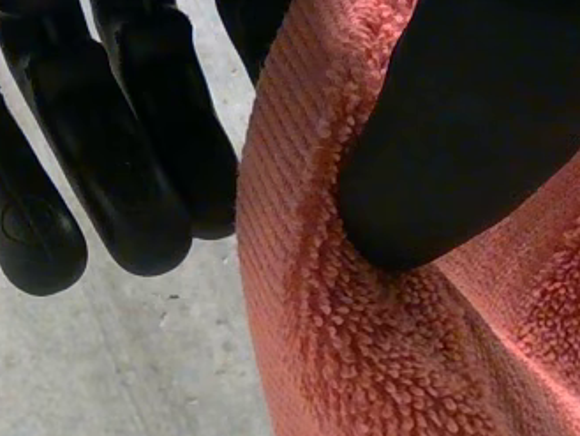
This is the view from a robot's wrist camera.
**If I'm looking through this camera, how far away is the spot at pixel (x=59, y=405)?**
63.6 centimetres

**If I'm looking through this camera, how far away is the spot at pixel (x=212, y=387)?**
70.4 centimetres

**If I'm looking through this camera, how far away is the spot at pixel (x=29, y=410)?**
62.3 centimetres

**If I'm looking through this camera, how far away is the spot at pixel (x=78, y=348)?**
65.6 centimetres

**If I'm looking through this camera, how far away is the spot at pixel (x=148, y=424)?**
66.8 centimetres

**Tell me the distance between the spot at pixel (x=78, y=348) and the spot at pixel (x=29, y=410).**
7.4 centimetres

